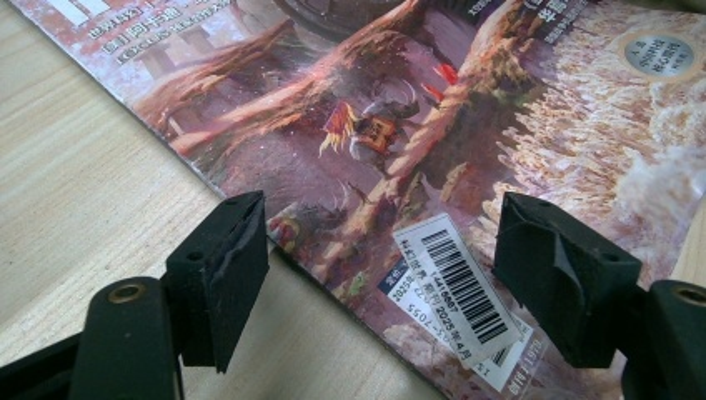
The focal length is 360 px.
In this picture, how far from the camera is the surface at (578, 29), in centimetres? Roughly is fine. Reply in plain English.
Relative to the camera, the surface at (578, 29) sits at a depth of 16 centimetres.
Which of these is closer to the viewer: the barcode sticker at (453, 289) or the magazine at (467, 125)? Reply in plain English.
Comparing how far the barcode sticker at (453, 289) and the magazine at (467, 125) are from the camera, the nearer is the barcode sticker.
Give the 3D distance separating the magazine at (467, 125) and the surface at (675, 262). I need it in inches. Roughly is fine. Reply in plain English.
The segment joining the magazine at (467, 125) and the surface at (675, 262) has a length of 3 inches.
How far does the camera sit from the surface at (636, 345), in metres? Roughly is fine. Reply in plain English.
The camera is separated from the surface at (636, 345) by 0.06 metres.
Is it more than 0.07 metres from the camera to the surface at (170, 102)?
yes
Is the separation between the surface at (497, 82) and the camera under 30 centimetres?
yes
